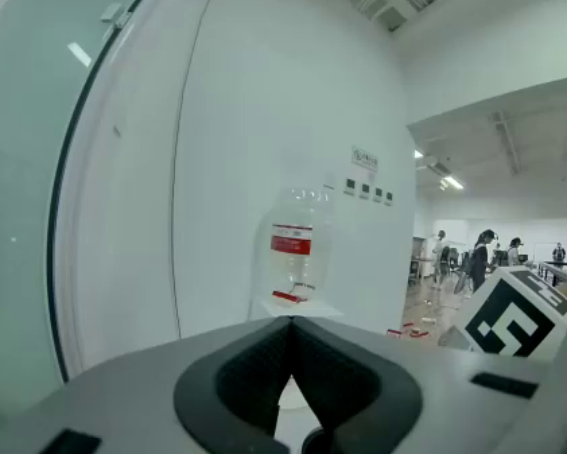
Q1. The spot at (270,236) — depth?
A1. 91.5cm.

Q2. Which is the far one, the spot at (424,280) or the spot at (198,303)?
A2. The spot at (424,280).

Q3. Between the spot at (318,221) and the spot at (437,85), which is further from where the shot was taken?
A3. The spot at (437,85).

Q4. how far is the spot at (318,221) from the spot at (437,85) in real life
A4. 174.9cm.

